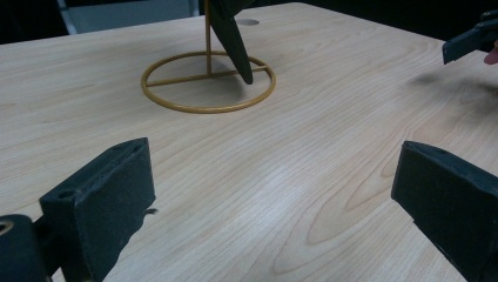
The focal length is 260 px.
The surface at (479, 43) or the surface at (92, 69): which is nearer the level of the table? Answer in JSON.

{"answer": "surface at (92, 69)"}

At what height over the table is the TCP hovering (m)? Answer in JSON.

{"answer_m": 0.065}

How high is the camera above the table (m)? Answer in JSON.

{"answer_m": 0.143}

